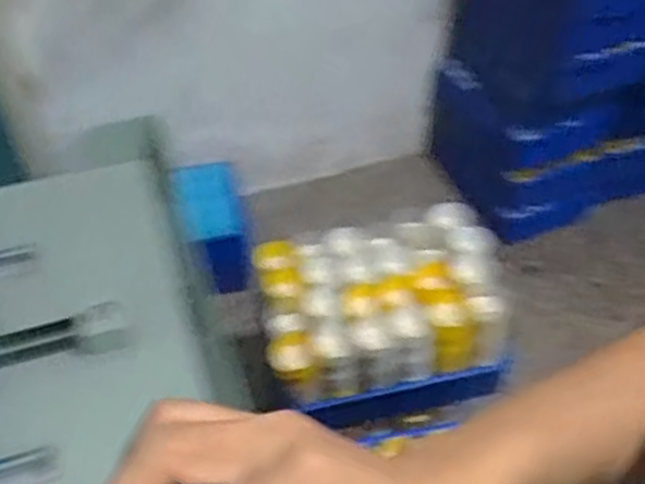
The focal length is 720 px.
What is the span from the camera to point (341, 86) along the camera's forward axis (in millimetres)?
1965

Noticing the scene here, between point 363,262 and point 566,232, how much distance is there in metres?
0.78

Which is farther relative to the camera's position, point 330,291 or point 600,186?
point 600,186

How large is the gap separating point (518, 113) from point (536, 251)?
33.2 centimetres

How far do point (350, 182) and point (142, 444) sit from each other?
5.564 ft

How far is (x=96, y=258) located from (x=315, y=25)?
3.176 feet

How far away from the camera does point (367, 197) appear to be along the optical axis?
6.355 feet

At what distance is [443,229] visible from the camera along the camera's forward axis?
48.40 inches

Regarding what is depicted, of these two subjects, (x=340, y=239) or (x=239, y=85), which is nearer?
(x=340, y=239)

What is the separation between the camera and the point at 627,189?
1.82 m

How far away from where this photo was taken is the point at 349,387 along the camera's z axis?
1.16 m

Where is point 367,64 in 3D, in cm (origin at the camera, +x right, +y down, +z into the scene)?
(11.9, -46.7, 189.7)

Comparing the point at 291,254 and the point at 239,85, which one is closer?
the point at 291,254

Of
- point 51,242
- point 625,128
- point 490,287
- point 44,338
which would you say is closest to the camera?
point 44,338

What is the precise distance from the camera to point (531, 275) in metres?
1.70

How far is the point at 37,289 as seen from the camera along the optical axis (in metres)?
1.00

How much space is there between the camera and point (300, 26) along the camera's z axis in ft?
5.83

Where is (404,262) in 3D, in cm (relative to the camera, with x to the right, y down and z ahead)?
(13.9, 3.4, 121.5)

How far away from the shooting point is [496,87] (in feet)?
5.44

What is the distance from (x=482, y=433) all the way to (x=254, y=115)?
1767 millimetres

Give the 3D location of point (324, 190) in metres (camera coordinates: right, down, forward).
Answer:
(0.004, -0.137, 1.905)

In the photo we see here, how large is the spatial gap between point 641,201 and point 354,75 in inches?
31.62

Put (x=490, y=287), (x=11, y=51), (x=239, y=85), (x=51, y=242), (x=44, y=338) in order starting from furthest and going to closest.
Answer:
(x=239, y=85) > (x=11, y=51) > (x=490, y=287) > (x=51, y=242) > (x=44, y=338)
